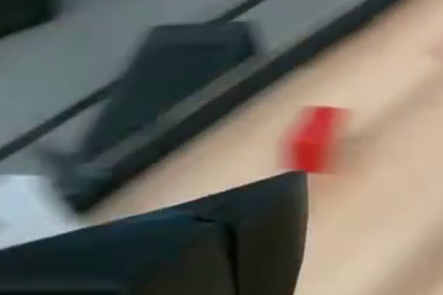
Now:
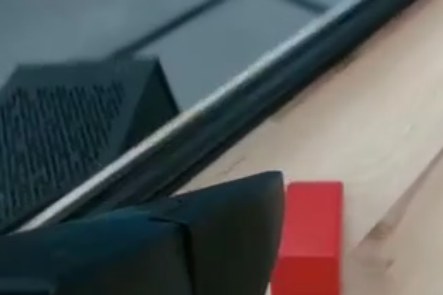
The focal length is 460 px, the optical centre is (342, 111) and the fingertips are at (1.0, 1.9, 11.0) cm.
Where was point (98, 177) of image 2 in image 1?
[185, 106]
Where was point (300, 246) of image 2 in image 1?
[302, 137]
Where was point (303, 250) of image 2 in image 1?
[303, 139]
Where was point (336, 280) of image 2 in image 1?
[322, 158]
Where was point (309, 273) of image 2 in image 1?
[306, 152]
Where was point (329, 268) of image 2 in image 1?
[317, 151]
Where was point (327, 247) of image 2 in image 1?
[319, 139]
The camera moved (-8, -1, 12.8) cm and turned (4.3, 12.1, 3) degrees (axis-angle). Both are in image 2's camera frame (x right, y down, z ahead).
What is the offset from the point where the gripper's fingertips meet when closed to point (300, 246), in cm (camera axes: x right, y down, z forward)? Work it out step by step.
In image 1: (302, 137)
Lens distortion: small
Without the rotation = (302, 137) rotated by (-4.3, -12.1, -3) degrees = (203, 179)
Shift in x = 203 - 300 = -97 px
Pixels from centre = 203 - 342 = -139 px
Depth = (focal length * move right - pixels from centre * move ahead) / shift = (460 * (-8) - (-139) * 12.8) / (-97) = (-3680 - (-1779.2)) / (-97) = -1900.8 / (-97) = 19.6 cm
Right of the camera = (x - centre x) * depth / focal length = (300 - 342) * 19.6 / 460 = -1.8 cm
Down from the camera = (y - centre y) * depth / focal length = (246 - 111) * 19.6 / 460 = 5.8 cm
Offset = (right, down, depth) - fingertips = (-1.8, 5.8, 19.6) - (1.0, 1.9, 11.0) = (-2.8, 3.9, 8.6) cm
Between the fingers? no
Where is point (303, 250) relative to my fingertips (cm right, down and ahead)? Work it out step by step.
In image 1: (303, 139)
Lens distortion: small
Without the rotation = (303, 139) rotated by (-4.3, -12.1, -3) degrees = (204, 181)
Shift in x = 204 - 303 = -99 px
Pixels from centre = 204 - 342 = -138 px
Depth = (focal length * move right - pixels from centre * move ahead) / shift = (460 * (-8) - (-138) * 12.8) / (-99) = (-3680 - (-1766.4)) / (-99) = -1913.6 / (-99) = 19.3 cm
Right of the camera = (x - centre x) * depth / focal length = (303 - 342) * 19.3 / 460 = -1.6 cm
Down from the camera = (y - centre y) * depth / focal length = (250 - 111) * 19.3 / 460 = 5.8 cm
Offset = (right, down, depth) - fingertips = (-1.6, 5.8, 19.3) - (1.0, 1.9, 11.0) = (-2.6, 3.9, 8.3) cm
Between the fingers? no
